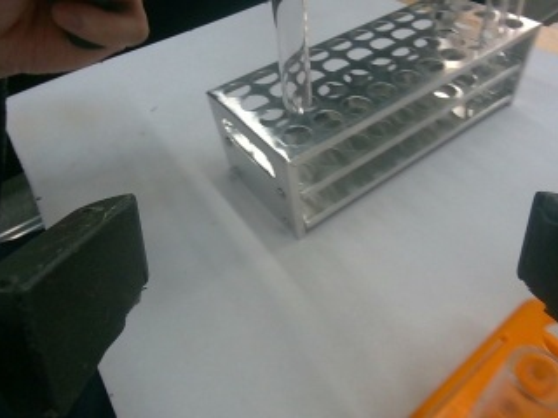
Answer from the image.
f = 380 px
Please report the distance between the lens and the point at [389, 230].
approximately 259 mm
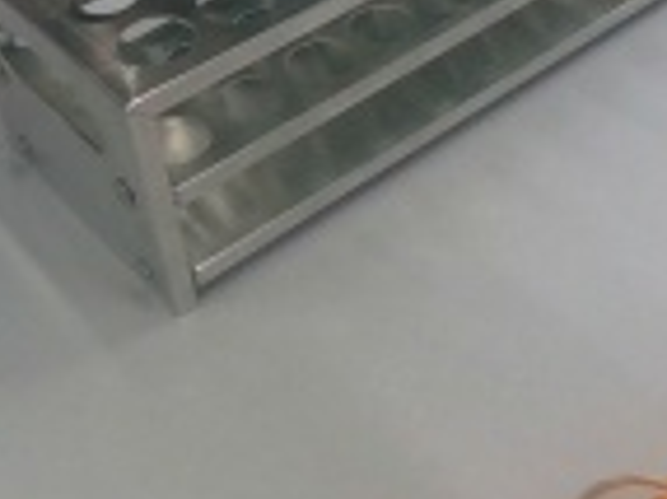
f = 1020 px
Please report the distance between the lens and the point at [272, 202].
approximately 277 mm
